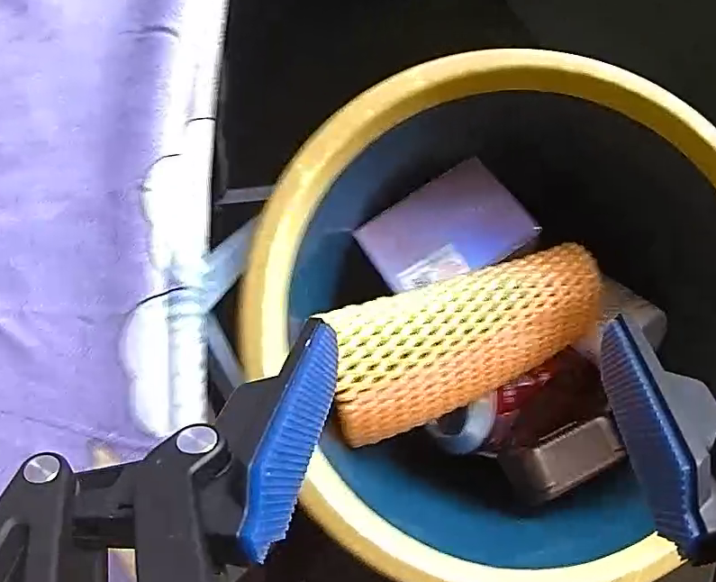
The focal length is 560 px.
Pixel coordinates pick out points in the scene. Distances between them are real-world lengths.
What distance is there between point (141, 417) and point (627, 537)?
0.611 ft

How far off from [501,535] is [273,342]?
137 millimetres

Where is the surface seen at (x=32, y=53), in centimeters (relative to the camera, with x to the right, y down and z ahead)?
(-14.2, -8.9, 19.0)

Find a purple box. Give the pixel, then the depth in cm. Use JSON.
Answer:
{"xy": [450, 224], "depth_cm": 27.0}

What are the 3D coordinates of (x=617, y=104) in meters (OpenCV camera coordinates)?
(0.115, -0.081, 0.218)

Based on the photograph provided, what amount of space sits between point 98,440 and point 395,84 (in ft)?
0.575

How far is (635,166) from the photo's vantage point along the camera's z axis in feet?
0.778

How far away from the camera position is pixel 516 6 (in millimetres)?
868

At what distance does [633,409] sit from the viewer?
91 millimetres

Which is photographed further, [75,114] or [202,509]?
[75,114]

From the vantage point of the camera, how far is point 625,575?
0.172m

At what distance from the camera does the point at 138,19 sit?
7.21 inches

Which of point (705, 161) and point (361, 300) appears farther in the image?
point (361, 300)

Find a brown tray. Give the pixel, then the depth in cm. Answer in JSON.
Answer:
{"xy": [563, 463], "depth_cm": 25.7}

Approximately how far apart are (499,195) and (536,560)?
0.574 feet

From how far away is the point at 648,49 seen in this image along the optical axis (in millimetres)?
574

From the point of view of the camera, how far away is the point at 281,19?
3.160 ft

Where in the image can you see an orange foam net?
[468, 332]

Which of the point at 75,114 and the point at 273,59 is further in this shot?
the point at 273,59

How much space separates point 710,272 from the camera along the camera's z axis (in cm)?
23.1
